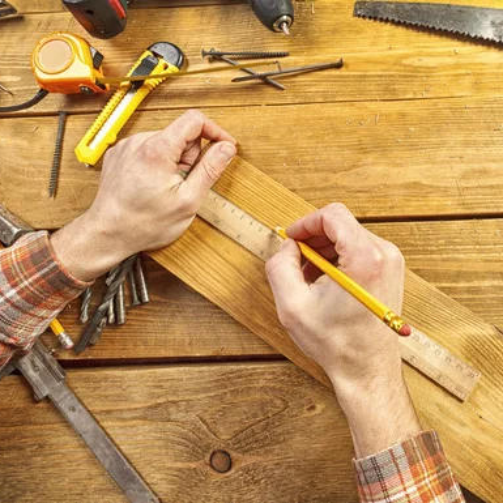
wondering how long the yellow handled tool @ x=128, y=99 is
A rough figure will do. approx. 16 cm
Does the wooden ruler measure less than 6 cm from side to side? yes
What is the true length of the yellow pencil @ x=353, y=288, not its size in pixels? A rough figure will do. approx. 13 cm
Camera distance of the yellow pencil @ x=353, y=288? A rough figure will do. approx. 52 cm
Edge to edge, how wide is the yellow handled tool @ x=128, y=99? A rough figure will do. approx. 3 cm
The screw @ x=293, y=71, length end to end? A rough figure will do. approx. 12 cm
